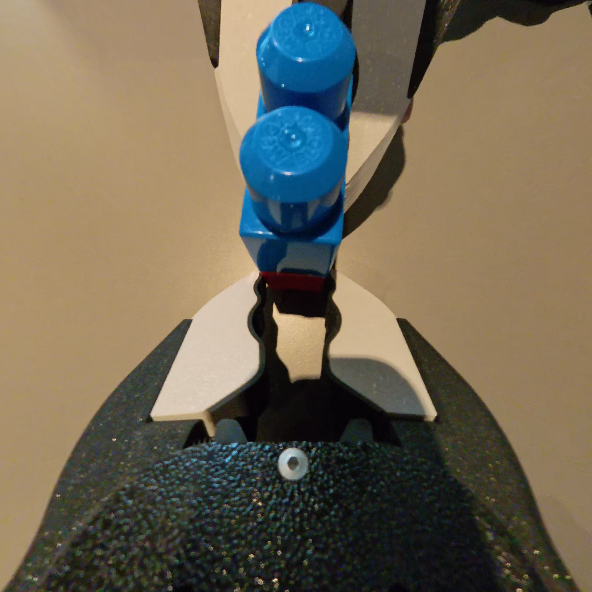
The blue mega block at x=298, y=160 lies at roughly 5.7 centimeters from the camera.
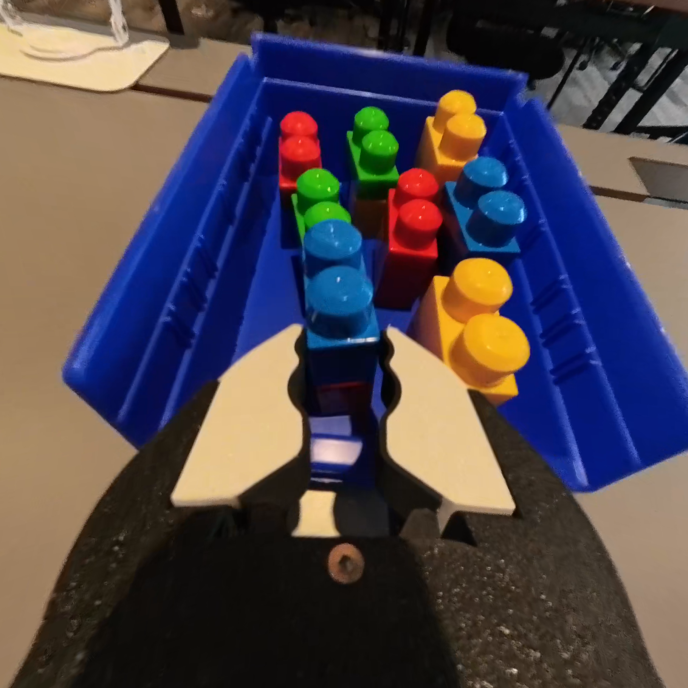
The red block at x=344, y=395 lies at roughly 16.8 centimeters from the camera.
